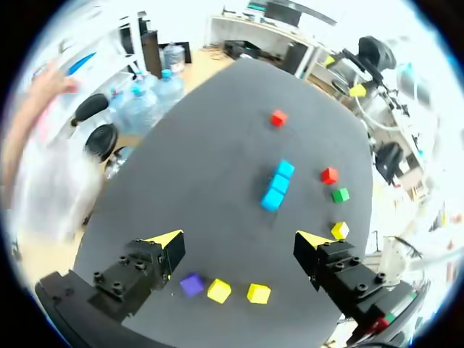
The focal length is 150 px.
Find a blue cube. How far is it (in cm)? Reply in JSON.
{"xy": [271, 202], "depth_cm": 27.5}
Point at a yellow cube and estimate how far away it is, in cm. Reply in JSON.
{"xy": [220, 290], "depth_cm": 19.9}
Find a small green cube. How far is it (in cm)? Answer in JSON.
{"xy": [341, 195], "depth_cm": 31.3}
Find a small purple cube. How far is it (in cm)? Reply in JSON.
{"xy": [192, 286], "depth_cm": 19.3}
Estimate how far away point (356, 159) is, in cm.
41.7
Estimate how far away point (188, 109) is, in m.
0.363
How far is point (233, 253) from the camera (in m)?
0.254
